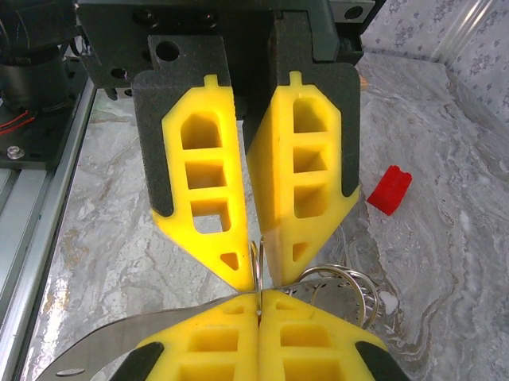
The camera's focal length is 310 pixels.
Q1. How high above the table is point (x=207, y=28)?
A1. 0.216 meters

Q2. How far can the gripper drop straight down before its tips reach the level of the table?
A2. 0.164 meters

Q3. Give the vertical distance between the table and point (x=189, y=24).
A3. 0.217 meters

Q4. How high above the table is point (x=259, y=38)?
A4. 0.215 meters

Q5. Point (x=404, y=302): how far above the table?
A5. 0.000 meters

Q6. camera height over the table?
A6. 0.256 meters

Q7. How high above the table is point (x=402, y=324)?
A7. 0.000 meters

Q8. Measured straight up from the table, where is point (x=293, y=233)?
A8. 0.181 meters

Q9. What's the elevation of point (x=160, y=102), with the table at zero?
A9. 0.205 meters

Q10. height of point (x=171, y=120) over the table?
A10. 0.202 meters

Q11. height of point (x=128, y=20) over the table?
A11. 0.216 meters

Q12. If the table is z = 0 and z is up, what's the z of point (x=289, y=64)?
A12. 0.215 meters

